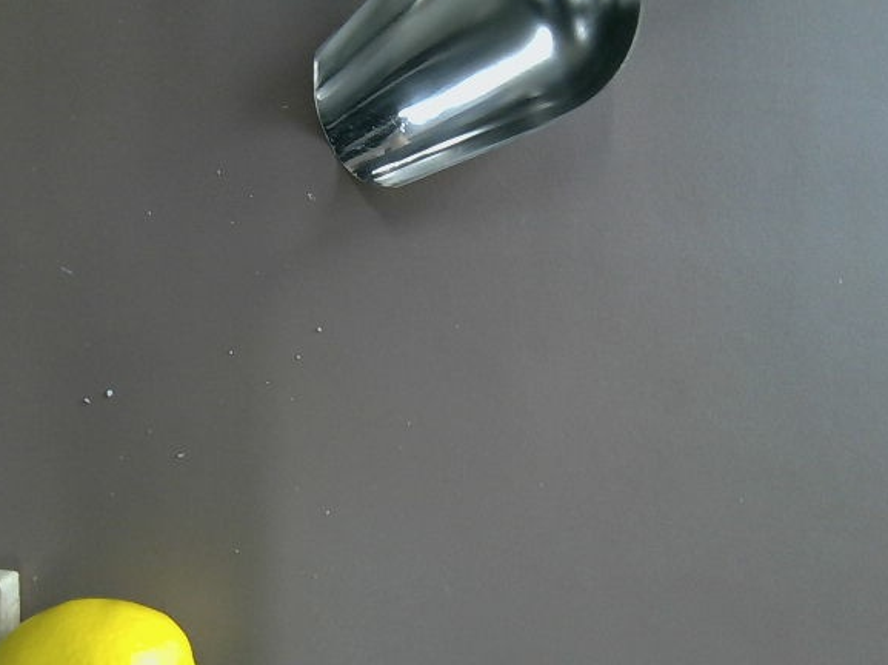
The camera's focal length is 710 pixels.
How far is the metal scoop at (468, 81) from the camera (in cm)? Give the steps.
True span ≈ 13.1 cm
Opposite edges: (313, 81), (610, 81)
Span in pixels = 610 - 313 = 297 px
Distance = focal length × true span / span in pixels = 710 × 13.1 / 297 = 31.3 cm
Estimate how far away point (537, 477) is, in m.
0.34
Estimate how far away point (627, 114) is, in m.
0.34
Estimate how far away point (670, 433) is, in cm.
34.6
